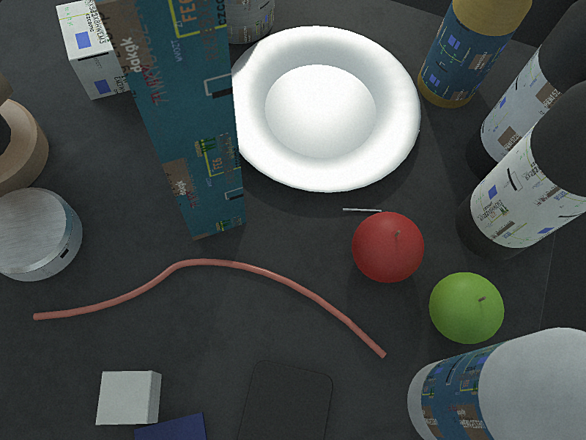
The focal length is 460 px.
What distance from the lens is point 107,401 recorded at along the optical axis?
36.5cm

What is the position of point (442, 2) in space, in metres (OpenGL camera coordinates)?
(0.480, 0.696, -1.479)

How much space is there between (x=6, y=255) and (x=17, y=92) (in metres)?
0.211

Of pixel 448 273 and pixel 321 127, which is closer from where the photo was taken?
pixel 448 273

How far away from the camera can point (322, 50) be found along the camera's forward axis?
0.552 metres

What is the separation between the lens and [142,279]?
1.456 ft

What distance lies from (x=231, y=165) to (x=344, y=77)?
253 mm

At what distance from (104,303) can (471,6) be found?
434 millimetres

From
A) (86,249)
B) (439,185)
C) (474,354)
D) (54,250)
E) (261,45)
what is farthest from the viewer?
(261,45)

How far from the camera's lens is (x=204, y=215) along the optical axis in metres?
0.417

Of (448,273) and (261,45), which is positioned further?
(261,45)

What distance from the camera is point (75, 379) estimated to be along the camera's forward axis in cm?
40.7

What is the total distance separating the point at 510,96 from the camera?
16.63 inches

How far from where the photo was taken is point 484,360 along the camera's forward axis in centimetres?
28.7

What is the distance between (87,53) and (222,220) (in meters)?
0.218

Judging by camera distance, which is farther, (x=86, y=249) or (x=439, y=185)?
(x=439, y=185)

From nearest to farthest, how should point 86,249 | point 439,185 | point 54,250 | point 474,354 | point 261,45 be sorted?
point 474,354 < point 54,250 < point 86,249 < point 439,185 < point 261,45

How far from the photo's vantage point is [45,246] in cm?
41.5

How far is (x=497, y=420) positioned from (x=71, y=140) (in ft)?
1.543

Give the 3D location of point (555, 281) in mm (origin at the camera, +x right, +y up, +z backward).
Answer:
(646, -152, -1137)

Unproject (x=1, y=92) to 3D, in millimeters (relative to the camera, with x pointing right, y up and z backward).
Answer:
(-254, 112, -404)

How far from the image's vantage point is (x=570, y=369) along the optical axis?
219 millimetres

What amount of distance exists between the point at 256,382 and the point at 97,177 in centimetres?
26.6
